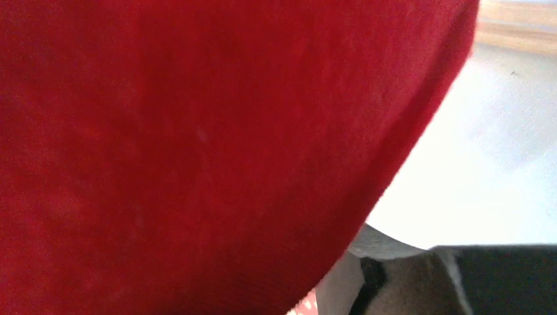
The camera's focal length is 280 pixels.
Pixel (523, 140) has a depth from the camera of 20.2 centimetres.
A straight line from pixel (393, 220) to pixel (431, 170) would be 5.3 centimetres long.
Pixel (475, 165) is at a depth of 21.6 centimetres.
Pixel (486, 161) and pixel (475, 165) sit about 0.8 centimetres from each other.
The z-distance from the camera to pixel (475, 186) is 20.8 centimetres.
Pixel (486, 161) is at a depth of 21.2 centimetres.
